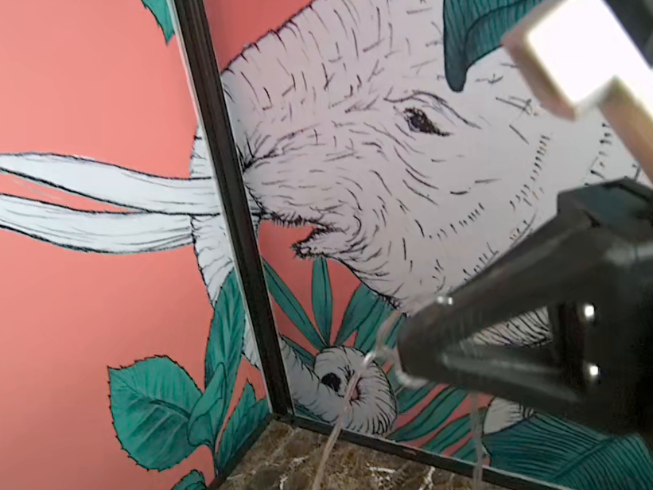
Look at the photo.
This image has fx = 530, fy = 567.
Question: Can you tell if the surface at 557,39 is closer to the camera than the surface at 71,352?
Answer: yep

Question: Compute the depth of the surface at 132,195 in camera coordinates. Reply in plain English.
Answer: I'd say 28.4 inches.

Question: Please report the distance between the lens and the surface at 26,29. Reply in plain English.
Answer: I'd estimate 23.3 inches.

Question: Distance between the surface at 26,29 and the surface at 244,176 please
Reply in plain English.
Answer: roughly 14.4 inches

